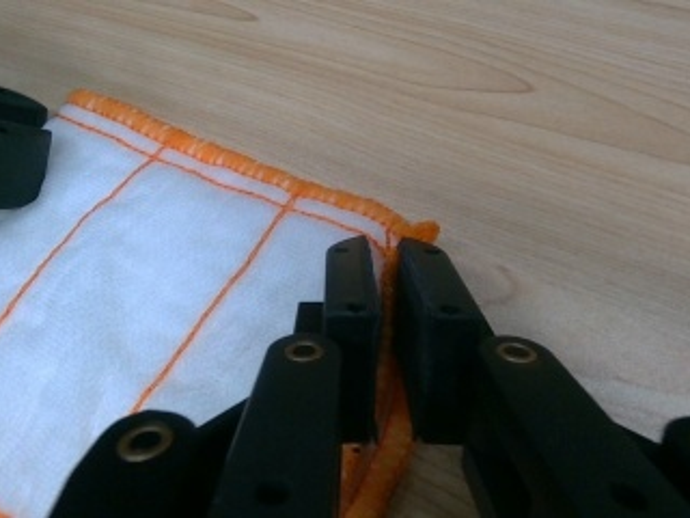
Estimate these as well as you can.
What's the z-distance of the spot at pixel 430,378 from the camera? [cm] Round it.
7

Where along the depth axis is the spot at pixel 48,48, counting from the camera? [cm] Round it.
17

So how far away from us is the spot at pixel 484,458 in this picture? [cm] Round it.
7

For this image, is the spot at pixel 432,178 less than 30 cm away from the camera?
Yes.

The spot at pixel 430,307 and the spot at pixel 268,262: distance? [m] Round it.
0.04

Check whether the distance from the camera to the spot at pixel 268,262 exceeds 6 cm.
Yes.

